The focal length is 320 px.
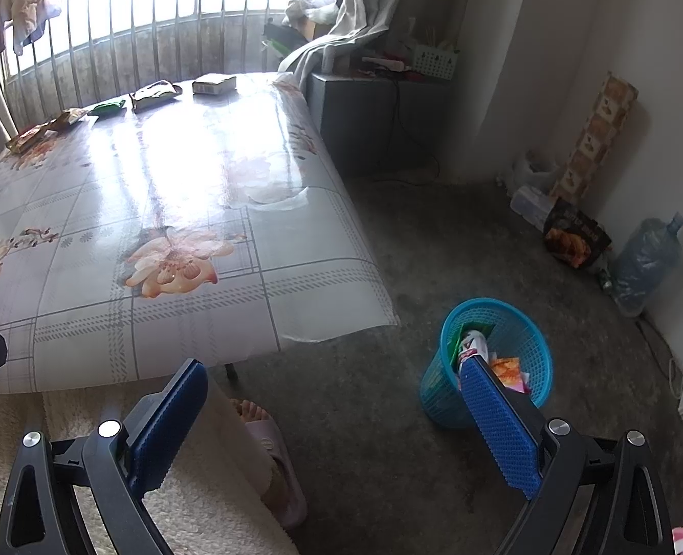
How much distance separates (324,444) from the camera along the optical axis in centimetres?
58.1

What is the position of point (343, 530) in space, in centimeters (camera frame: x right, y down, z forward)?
(0.8, 49.3, 46.6)

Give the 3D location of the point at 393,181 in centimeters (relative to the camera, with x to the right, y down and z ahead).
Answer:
(21.0, -38.3, 120.4)

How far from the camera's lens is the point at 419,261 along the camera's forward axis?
0.943m

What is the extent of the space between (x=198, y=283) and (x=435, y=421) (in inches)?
23.89

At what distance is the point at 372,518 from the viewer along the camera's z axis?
488mm

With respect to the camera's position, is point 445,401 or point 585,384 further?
point 585,384

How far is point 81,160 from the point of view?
341mm

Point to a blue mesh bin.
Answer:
(491, 364)

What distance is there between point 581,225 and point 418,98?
793mm

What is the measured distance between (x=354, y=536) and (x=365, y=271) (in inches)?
21.41

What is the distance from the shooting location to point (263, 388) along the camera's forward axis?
640mm

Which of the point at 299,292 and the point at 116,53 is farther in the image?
the point at 116,53

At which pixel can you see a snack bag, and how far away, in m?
(575, 239), 0.976 m

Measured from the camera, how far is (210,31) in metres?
1.487

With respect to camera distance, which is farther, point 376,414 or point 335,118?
point 335,118

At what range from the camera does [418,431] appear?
62.0 centimetres

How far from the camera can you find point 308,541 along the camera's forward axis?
0.441 meters

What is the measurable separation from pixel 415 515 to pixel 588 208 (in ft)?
5.133

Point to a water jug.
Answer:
(644, 262)
